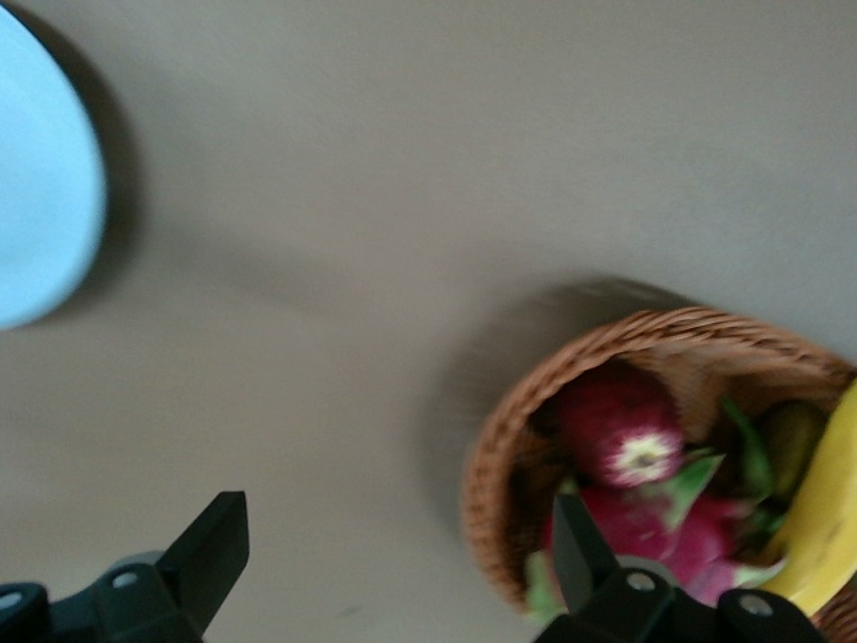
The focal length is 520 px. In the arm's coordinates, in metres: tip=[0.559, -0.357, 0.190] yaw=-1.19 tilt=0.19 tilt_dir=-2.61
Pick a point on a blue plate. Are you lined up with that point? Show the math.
Blue plate: at (51, 168)
Spot straight below the gripper: (408, 340)
Gap right in the picture ≈ -0.202 m
Gap up in the picture ≈ 0.116 m
Picture right, in the arm's axes = (cos(yaw), sin(yaw)) = (cos(-1.19), sin(-1.19)) = (0.372, -0.928)
Picture up, in the arm's axes = (-sin(yaw), cos(yaw)) = (0.928, 0.372)
Move = gap right × picture right + gap up × picture up = -0.202 × (0.372, -0.928) + 0.116 × (0.928, 0.372) = (0.033, 0.231) m
New position = tip + move = (0.559, -0.357) + (0.033, 0.231) = (0.592, -0.126) m
Length of the move = √(0.033² + 0.231²) = 0.233 m
Lined up (within 0.02 m)? 0.233 ≥ 0.02, so no
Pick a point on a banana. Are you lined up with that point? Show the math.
Banana: at (817, 536)
Spot straight below the gripper: (408, 340)
Gap right in the picture ≈ 0.223 m
Gap up in the picture ≈ -0.088 m
Picture right, in the arm's axes = (cos(yaw), sin(yaw)) = (cos(-1.19), sin(-1.19)) = (0.372, -0.928)
Picture up, in the arm's axes = (-sin(yaw), cos(yaw)) = (0.928, 0.372)
Move = gap right × picture right + gap up × picture up = 0.223 × (0.372, -0.928) + (-0.088) × (0.928, 0.372) = (0.001, -0.240) m
New position = tip + move = (0.559, -0.357) + (0.001, -0.240) = (0.560, -0.597) m
Length of the move = √(0.001² + (-0.240)²) = 0.240 m
Lined up (within 0.02 m)? 0.240 ≥ 0.02, so no
